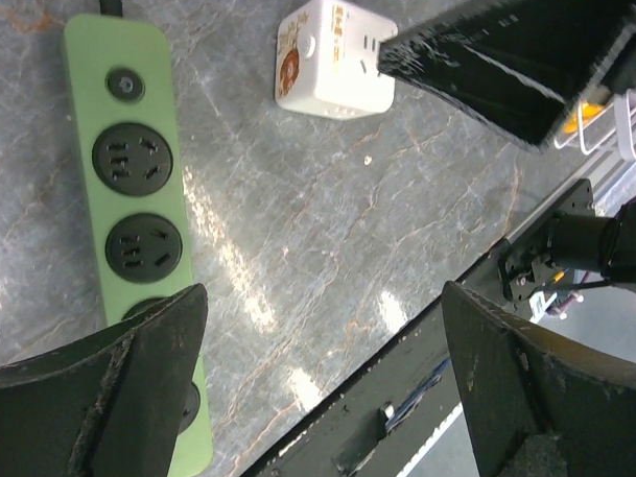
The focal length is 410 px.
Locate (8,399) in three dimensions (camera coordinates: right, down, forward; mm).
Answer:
(-43, 23, 58)

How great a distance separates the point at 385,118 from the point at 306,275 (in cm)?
14.0

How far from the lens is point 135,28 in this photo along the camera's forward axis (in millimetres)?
197

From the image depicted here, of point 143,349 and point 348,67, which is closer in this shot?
point 143,349

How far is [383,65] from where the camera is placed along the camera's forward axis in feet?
0.586

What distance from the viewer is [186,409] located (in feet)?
0.756

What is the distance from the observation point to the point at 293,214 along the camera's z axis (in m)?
0.290

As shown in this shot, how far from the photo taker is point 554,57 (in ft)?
0.470

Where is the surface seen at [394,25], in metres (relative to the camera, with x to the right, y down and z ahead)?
(0.047, -0.130, 0.248)

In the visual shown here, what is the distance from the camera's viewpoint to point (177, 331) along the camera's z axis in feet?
0.394

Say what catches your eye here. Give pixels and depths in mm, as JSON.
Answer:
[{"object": "strip", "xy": [135, 194], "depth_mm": 205}, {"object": "plug", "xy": [332, 58], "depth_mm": 226}]

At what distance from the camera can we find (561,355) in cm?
7.8

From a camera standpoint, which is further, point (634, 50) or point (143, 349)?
point (634, 50)

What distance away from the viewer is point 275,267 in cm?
28.7

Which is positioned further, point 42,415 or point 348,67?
point 348,67

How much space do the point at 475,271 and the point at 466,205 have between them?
70mm

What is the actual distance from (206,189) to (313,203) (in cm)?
7.9

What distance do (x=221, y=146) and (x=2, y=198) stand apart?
4.54 inches
